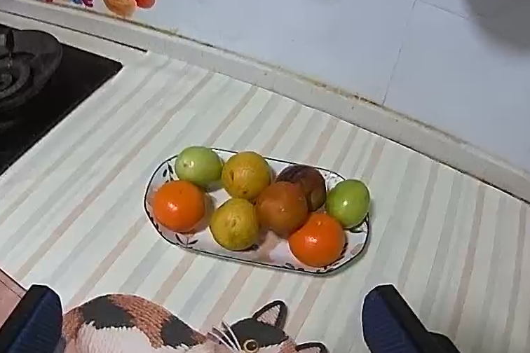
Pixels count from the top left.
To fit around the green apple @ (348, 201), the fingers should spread 0.053 m.
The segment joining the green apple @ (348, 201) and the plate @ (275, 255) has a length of 0.108 m.
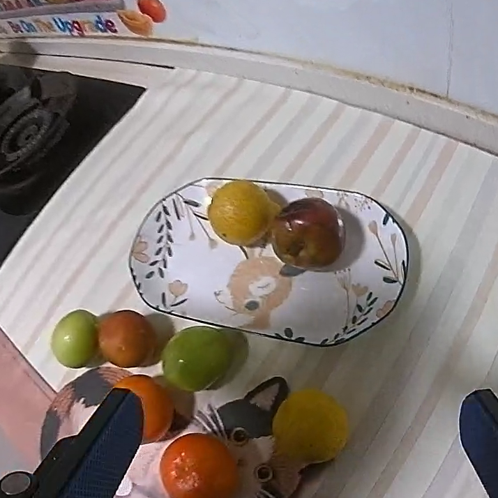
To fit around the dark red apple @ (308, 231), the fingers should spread 0.062 m.
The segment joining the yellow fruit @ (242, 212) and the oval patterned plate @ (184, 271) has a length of 0.097 m.
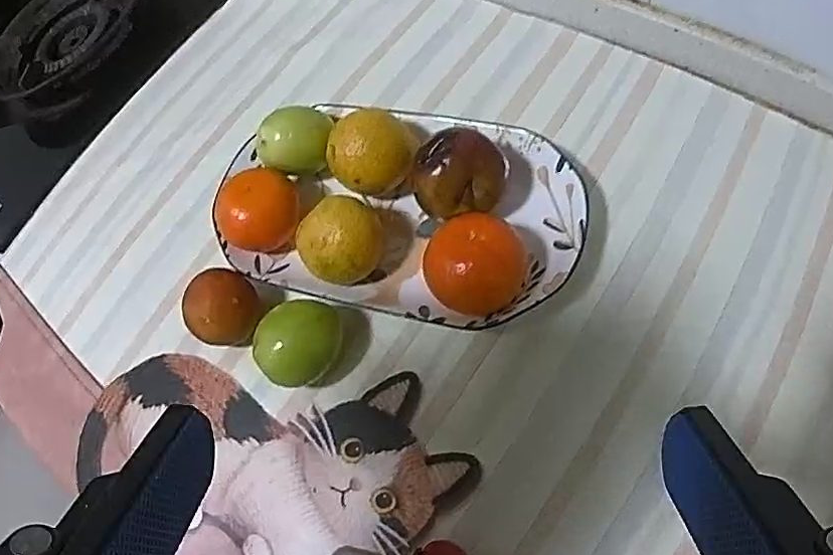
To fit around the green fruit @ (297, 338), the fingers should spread 0.056 m.
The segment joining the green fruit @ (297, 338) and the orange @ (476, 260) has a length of 0.121 m.
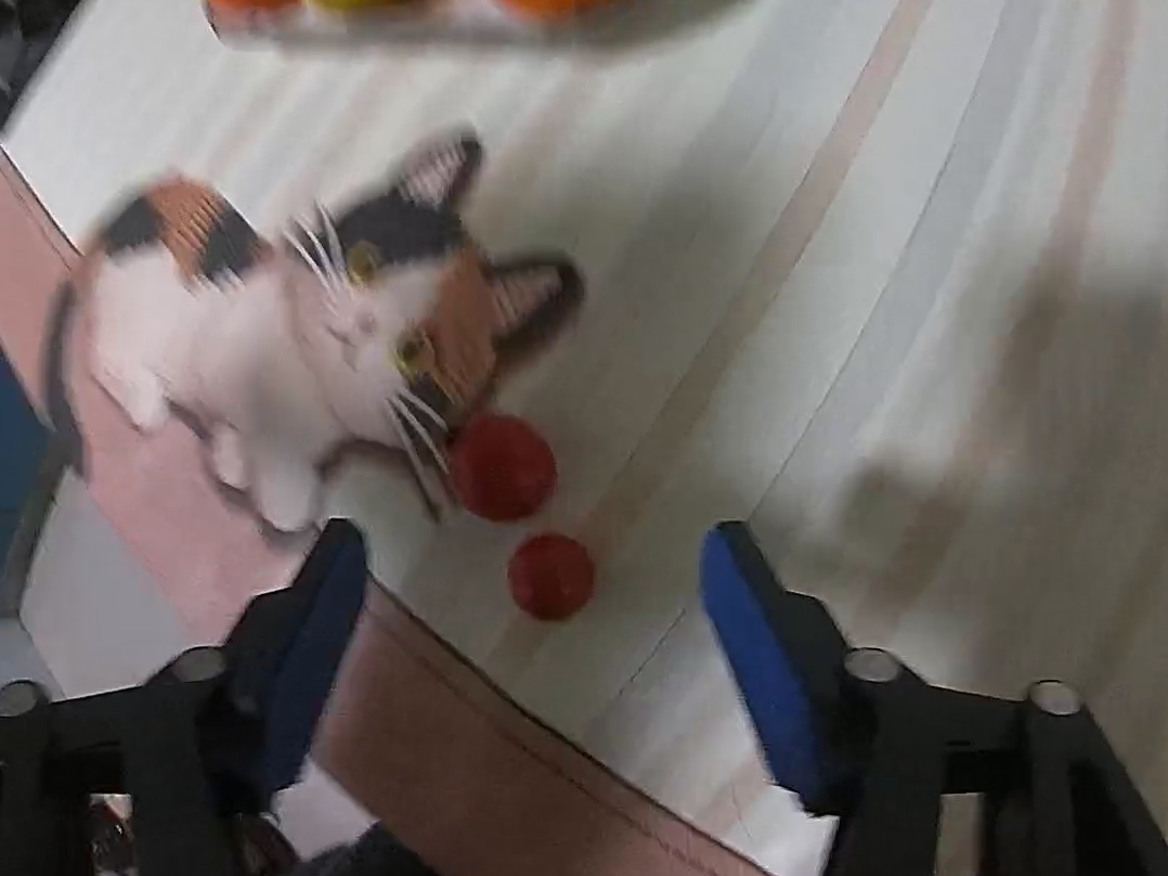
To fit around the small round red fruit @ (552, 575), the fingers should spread 0.026 m.
